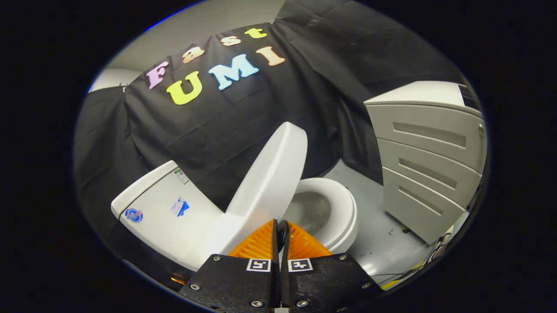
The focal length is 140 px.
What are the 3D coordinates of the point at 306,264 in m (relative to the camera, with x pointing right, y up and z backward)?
(0.014, -0.068, -0.060)

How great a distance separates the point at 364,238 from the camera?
1.330ft

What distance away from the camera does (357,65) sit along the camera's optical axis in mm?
600

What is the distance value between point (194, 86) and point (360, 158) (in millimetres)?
1471

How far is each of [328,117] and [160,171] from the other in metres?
1.11

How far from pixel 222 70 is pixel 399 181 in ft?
4.44

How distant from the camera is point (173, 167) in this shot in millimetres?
370

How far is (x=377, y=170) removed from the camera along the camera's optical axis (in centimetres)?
83.6

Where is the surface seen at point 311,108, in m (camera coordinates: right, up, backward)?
(0.225, 0.474, -1.014)

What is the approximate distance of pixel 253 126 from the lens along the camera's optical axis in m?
0.95

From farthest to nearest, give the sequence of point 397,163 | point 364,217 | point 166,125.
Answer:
1. point 166,125
2. point 364,217
3. point 397,163

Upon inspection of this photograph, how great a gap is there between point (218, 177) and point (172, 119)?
2.200 feet

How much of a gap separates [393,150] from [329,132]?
2.722 ft

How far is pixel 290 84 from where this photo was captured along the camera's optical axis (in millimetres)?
949

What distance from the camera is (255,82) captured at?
90.4 centimetres

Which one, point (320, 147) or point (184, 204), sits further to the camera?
point (320, 147)

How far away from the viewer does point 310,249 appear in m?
0.08

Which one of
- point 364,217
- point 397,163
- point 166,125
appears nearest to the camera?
point 397,163

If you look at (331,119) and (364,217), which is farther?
(331,119)

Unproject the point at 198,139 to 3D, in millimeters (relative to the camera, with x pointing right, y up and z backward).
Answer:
(-614, 193, -898)

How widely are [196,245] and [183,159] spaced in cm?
86.1

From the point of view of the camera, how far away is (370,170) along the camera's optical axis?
871mm

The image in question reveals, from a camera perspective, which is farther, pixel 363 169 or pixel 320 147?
pixel 320 147
